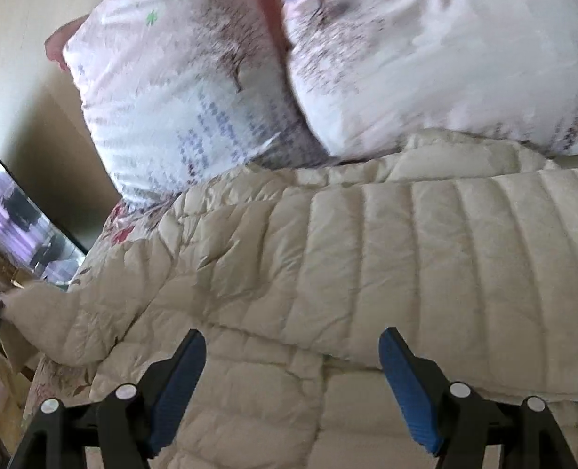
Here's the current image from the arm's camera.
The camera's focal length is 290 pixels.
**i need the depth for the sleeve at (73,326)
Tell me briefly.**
The camera is 27.7 cm from the sleeve at (73,326).

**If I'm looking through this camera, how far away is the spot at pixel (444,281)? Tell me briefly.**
Roughly 19.1 cm from the viewpoint.

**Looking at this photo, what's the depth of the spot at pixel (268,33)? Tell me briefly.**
Looks like 29.3 cm.

